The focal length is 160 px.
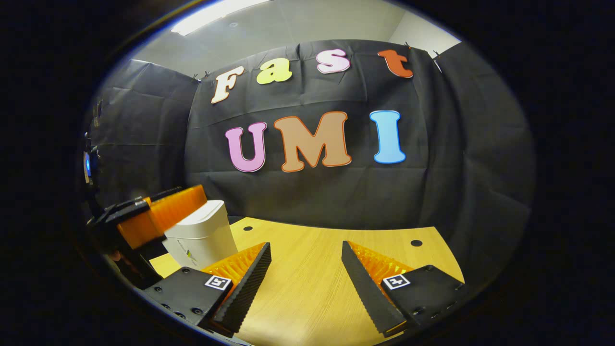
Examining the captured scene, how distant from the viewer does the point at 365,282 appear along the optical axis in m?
0.08

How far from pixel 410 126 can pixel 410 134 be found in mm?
50

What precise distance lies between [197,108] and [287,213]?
1180 mm

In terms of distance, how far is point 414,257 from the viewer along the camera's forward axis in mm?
431

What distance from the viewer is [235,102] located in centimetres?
81.1

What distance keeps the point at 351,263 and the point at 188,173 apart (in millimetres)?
1388

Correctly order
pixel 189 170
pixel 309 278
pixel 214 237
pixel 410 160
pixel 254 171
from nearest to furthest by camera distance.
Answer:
pixel 214 237
pixel 309 278
pixel 410 160
pixel 254 171
pixel 189 170

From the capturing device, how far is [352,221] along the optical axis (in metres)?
0.80

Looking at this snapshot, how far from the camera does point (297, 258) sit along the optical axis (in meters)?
0.55

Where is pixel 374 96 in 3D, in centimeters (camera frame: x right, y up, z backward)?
(34.9, 52.6, -61.2)

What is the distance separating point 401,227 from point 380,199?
238 mm

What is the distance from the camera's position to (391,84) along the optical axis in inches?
22.20

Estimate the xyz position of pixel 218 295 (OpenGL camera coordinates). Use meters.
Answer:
(-0.044, -0.062, -0.052)

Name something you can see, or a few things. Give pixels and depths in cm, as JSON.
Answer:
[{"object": "slightly wider lid", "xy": [204, 214], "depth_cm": 30.3}, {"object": "bin", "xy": [202, 235], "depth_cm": 27.1}, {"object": "black cloth wall", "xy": [312, 192], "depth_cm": 82.1}]

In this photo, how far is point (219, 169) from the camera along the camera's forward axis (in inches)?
36.94

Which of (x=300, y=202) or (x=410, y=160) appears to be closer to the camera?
(x=410, y=160)

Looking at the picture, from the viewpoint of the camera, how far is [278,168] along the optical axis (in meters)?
0.84

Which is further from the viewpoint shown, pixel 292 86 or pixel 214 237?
pixel 292 86
